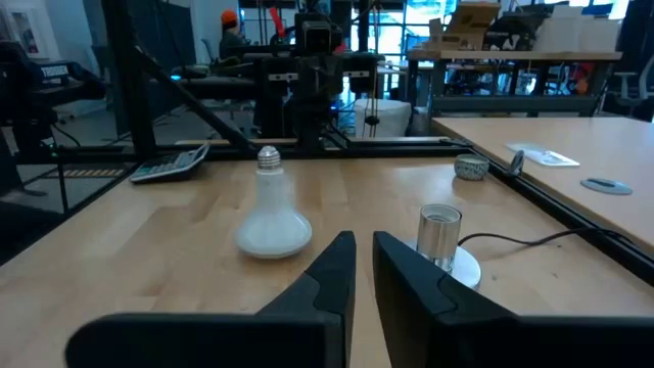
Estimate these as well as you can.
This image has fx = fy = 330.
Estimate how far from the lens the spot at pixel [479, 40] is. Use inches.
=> 82.7 in
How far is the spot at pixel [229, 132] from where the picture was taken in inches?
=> 28.1 in
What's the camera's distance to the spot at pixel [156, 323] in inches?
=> 1.4 in
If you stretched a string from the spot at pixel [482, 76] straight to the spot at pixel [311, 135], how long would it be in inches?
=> 102.8 in
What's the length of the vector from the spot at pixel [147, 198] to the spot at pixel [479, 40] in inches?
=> 86.9 in
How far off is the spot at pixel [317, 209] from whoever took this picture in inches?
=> 20.2 in
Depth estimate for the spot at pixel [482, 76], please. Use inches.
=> 111.1 in
